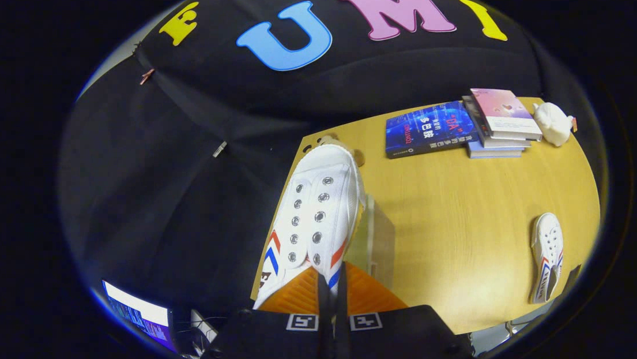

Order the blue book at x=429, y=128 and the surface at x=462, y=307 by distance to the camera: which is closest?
surface at x=462, y=307
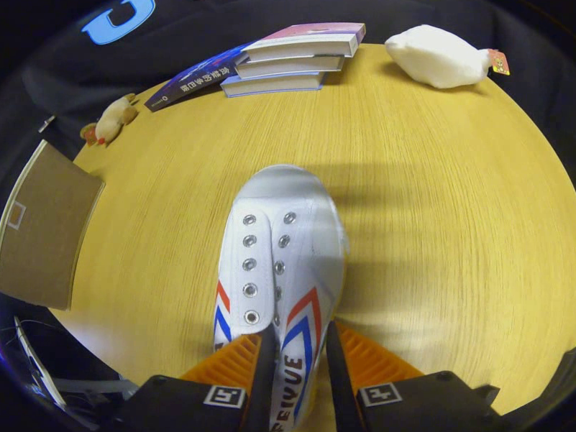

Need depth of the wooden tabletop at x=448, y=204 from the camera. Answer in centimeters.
17.1
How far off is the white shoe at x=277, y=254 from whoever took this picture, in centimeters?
14.0
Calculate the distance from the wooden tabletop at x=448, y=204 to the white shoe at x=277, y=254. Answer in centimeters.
15.4
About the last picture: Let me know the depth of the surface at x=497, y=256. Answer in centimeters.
13.5
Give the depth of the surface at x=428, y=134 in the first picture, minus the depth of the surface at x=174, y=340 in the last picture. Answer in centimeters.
26.4
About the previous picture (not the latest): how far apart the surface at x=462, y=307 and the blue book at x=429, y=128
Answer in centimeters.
51.2
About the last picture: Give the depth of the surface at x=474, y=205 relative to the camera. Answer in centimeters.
16.3
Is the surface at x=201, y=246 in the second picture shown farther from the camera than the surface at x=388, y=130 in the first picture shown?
no
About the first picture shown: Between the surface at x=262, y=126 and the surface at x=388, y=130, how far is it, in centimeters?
65.4
